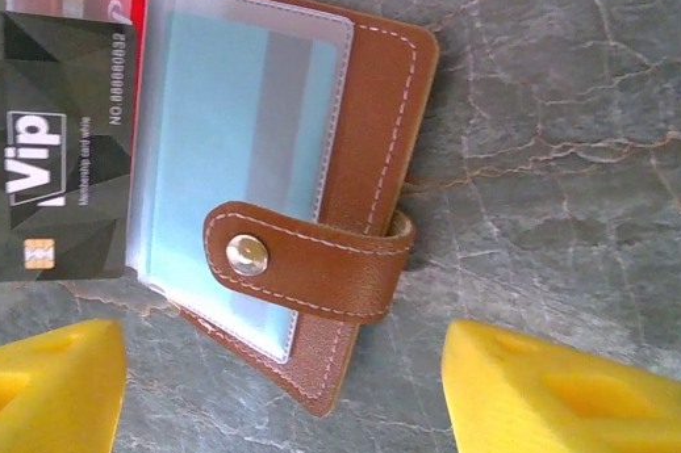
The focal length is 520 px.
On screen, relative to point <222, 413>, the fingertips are higher.
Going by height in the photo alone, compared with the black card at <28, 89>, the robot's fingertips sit lower.
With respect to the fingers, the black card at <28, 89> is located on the left.
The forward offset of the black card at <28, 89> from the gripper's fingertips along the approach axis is 7 centimetres.
